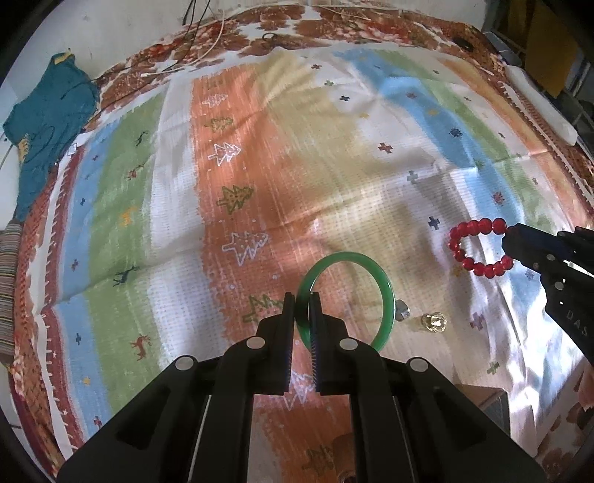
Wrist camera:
[request] The spot at (267, 414) vs the spot at (139, 121), which is nearer the lens?
[a] the spot at (267, 414)
[b] the spot at (139, 121)
[reply] [a] the spot at (267, 414)
[request] I want to know how far the spot at (407, 68) is from the camera.
[a] 181 millimetres
[b] 351 millimetres
[reply] [b] 351 millimetres
[request] Say how far the spot at (267, 414) is from the spot at (139, 121).
[a] 266 millimetres
[b] 489 millimetres
[c] 79 millimetres
[d] 145 millimetres
[reply] [b] 489 millimetres
[request] How far is the spot at (472, 359) from me, looking through this camera?
[a] 159 millimetres
[b] 242 millimetres
[c] 370 millimetres
[d] 104 millimetres
[reply] [a] 159 millimetres
[request] Give the 3D distance separating the spot at (143, 233) and the spot at (407, 68).
[a] 328 millimetres
[b] 578 millimetres
[reply] [b] 578 millimetres
[request] The spot at (143, 233) — depth?
[a] 826 millimetres
[b] 214 millimetres
[c] 421 millimetres
[d] 109 millimetres
[reply] [b] 214 millimetres
